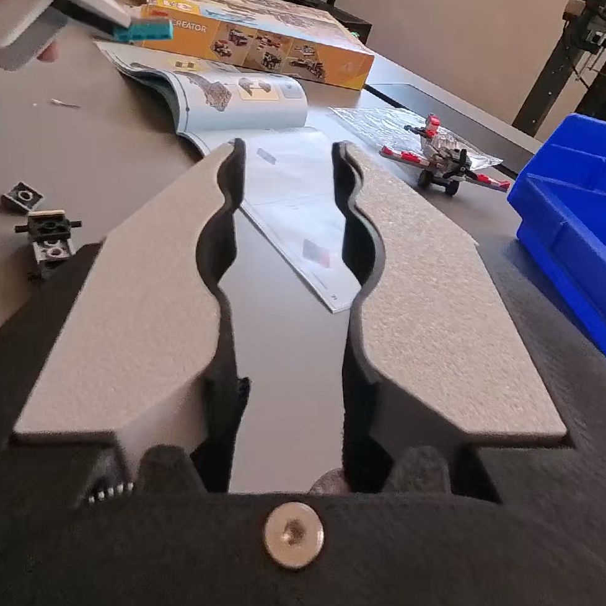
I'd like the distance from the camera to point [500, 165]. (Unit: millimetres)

513 millimetres

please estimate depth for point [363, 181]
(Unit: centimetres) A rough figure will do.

11 centimetres

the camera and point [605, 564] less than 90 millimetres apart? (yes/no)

Yes

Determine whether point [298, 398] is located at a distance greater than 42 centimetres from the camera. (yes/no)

No

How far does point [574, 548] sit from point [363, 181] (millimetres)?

76 millimetres

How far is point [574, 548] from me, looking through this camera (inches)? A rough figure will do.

2 inches

